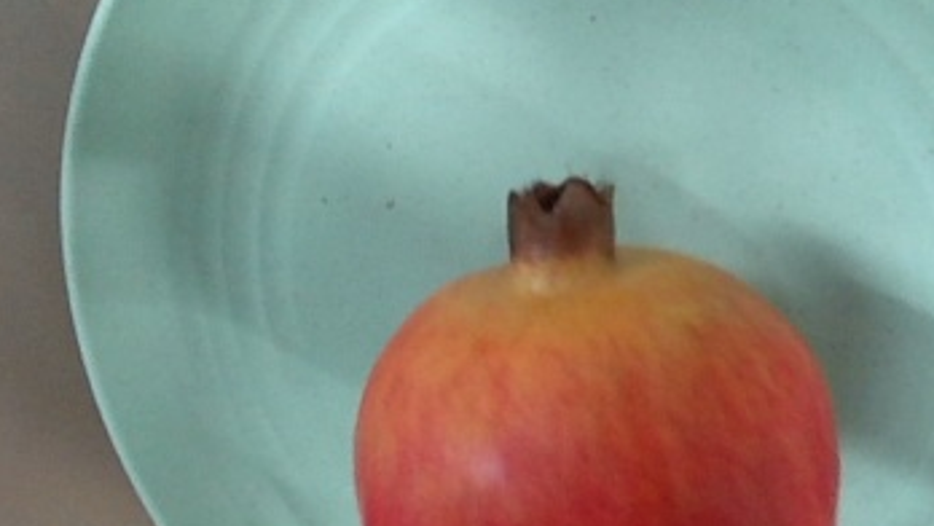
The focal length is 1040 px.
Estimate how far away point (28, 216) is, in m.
0.259
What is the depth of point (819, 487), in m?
0.156
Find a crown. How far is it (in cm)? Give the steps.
Position in the image: (559, 218)
Endpoints: (509, 224), (614, 217)
Apparent size = sqrt((614 - 509)^2 + (224 - 217)^2) = 105 px
Actual size: about 1.7 cm
Distance from the camera = focal length * actual size / apparent size = 1040 * 1.7 / 105 = 16.8 cm
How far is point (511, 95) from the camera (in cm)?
20.5
